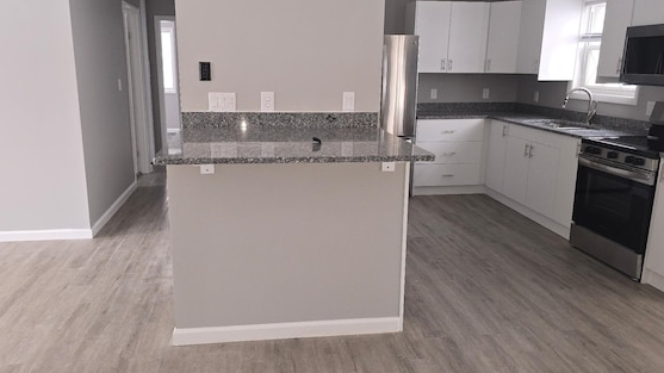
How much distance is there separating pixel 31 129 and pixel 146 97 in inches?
111

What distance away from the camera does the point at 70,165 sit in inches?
160

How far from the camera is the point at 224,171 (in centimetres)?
255

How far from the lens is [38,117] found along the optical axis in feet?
12.9

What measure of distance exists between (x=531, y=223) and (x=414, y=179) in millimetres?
1336

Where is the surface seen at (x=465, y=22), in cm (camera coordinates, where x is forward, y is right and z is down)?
(564, 146, -180)

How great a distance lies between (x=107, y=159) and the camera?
4781 mm

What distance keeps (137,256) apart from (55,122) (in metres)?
1.25

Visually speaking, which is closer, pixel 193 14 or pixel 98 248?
pixel 193 14

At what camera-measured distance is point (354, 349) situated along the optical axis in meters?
2.68

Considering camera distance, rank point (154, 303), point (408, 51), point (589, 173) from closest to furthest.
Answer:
point (154, 303), point (589, 173), point (408, 51)

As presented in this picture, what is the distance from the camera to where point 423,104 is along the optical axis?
614 cm

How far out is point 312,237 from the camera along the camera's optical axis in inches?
107

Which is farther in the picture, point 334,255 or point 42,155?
point 42,155

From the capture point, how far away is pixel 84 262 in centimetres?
372

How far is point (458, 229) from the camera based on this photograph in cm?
465

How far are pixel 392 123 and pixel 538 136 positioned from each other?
4.72ft

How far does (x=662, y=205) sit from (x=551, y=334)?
1200 millimetres

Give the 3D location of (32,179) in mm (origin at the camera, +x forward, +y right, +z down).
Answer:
(4038, -2377, -57)

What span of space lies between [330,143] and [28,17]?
2.79 m

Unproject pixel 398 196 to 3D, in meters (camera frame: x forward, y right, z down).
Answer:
(2.74, 0.35, 0.05)

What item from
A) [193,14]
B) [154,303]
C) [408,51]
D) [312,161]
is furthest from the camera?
[408,51]

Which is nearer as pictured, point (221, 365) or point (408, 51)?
point (221, 365)
